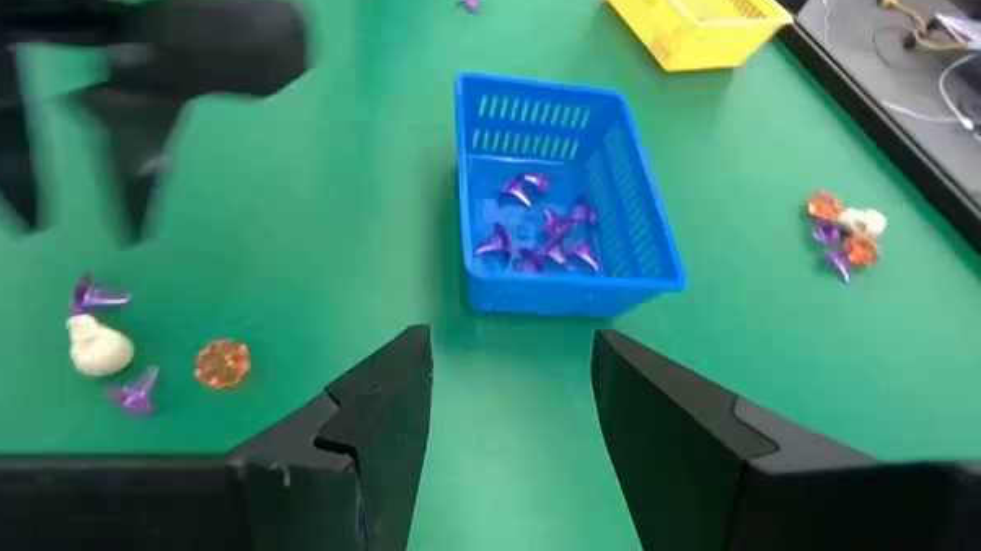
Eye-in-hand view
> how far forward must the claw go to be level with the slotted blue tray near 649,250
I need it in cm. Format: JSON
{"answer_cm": 17.8}
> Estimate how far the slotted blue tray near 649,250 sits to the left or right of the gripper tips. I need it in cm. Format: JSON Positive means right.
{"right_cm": 8.9}
